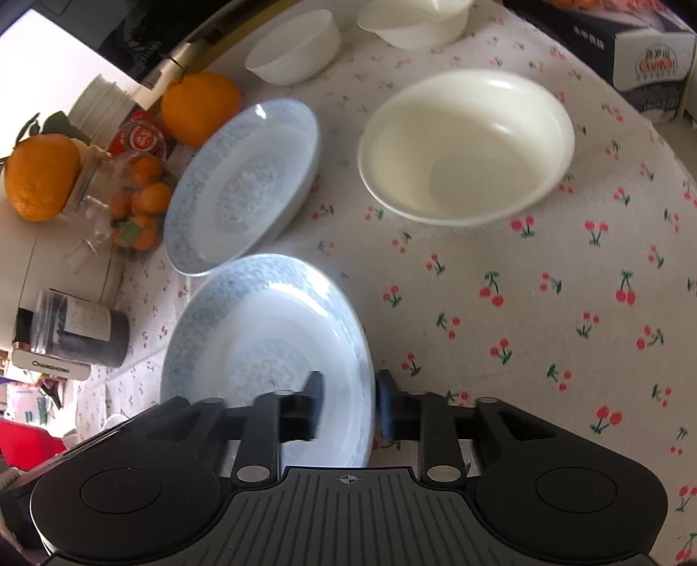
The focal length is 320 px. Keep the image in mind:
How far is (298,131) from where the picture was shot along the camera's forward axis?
0.834 ft

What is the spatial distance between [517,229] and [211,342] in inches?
7.89

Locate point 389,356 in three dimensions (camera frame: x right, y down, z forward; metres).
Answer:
(0.021, 0.031, 0.173)

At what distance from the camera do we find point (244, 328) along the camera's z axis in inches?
7.74

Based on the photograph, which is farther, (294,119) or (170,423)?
(294,119)

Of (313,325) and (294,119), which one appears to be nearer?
(313,325)

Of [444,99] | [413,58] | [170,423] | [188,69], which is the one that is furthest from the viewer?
[188,69]

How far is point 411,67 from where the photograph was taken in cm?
23.1

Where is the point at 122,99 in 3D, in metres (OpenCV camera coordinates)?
(-0.282, -0.249, 0.270)

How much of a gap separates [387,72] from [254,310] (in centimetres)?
23.6

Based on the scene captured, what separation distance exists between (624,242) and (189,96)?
1.293 ft

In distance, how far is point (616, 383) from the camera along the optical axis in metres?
0.114

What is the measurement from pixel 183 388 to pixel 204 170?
0.222 metres

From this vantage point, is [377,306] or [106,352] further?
[106,352]

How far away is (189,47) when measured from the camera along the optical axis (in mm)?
316

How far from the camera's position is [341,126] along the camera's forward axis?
0.795 ft

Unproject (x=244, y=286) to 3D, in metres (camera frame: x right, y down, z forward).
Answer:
(-0.065, -0.008, 0.193)

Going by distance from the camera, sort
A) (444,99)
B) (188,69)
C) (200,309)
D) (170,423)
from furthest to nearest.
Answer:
1. (188,69)
2. (200,309)
3. (444,99)
4. (170,423)

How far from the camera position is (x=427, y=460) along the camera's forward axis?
0.061 meters

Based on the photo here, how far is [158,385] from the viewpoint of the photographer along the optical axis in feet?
0.859

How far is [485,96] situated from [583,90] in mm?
91

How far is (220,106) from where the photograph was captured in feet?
0.949

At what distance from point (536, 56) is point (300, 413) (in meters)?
0.293
